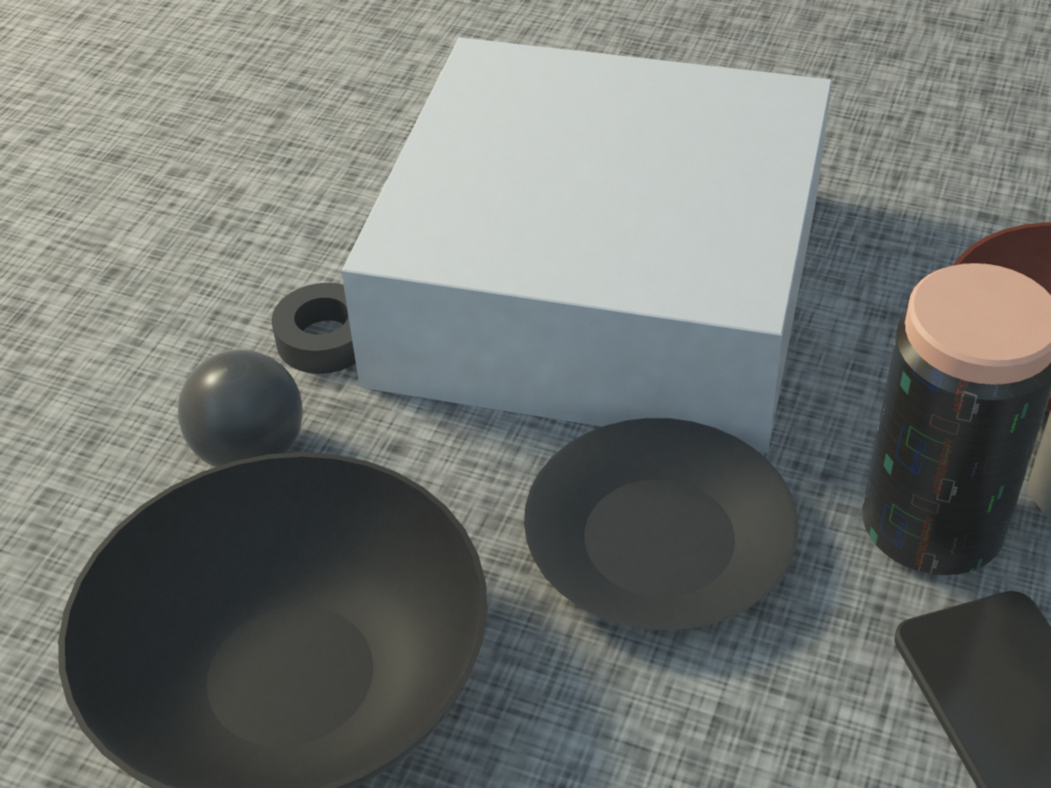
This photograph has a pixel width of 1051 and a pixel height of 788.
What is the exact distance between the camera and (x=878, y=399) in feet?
2.829

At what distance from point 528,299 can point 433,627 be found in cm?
17.9

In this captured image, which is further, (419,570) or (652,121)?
(652,121)

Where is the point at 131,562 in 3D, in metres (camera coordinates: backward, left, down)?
(-0.749, 0.193, 0.083)

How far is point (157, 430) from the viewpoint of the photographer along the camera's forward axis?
864 millimetres

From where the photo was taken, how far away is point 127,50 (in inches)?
44.71

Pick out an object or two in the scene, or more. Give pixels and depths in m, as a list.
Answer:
- jar (959, 418): 0.688 m

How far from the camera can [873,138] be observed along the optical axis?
1.031 meters

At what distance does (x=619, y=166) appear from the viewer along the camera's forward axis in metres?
0.871

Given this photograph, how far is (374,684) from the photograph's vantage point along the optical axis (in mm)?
736

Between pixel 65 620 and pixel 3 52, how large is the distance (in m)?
0.591

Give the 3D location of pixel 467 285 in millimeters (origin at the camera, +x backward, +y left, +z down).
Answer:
(-804, 31, -57)

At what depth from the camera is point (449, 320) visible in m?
0.824

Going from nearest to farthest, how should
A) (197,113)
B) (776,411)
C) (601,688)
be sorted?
1. (601,688)
2. (776,411)
3. (197,113)

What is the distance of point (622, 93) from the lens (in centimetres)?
92.1

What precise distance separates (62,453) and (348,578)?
0.644 feet

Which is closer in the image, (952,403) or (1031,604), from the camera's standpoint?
(952,403)

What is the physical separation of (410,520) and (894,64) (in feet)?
1.797
